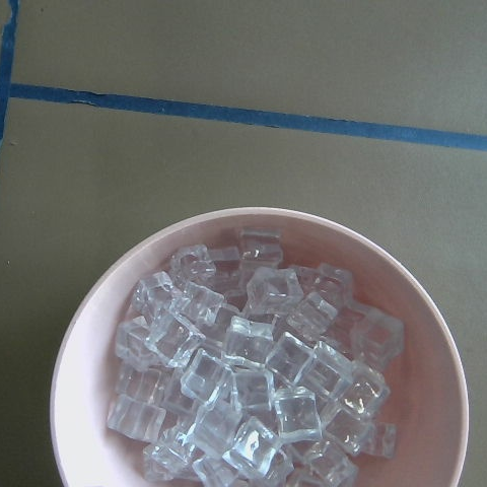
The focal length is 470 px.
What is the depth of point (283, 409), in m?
0.263
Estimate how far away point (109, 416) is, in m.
0.280
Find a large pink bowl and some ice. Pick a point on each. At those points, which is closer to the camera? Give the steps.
Large pink bowl: pixel (427, 401), depth ≈ 24.8 cm
Ice: pixel (132, 418), depth ≈ 27.8 cm
Comparison: 24.8 < 27.8
Answer: large pink bowl
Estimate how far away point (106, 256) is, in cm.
32.9
